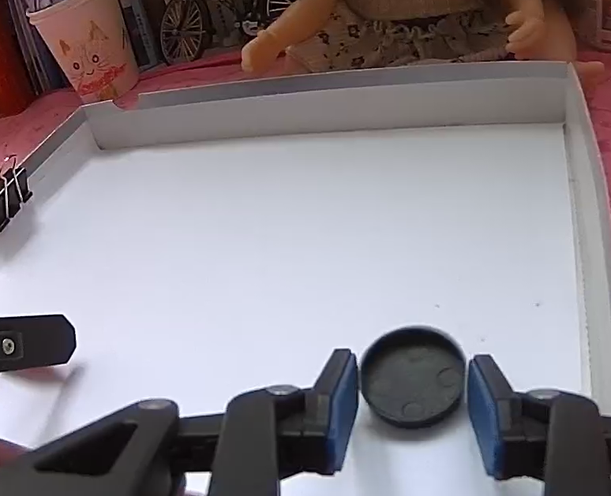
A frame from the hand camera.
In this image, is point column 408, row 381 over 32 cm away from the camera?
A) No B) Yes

A

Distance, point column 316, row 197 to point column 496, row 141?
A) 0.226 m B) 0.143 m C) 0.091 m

C

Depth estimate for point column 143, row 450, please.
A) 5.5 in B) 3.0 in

B

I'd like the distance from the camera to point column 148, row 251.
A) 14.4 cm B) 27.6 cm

B

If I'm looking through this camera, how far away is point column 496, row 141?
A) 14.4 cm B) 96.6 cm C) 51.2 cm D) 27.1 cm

D

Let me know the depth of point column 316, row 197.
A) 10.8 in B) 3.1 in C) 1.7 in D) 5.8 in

A

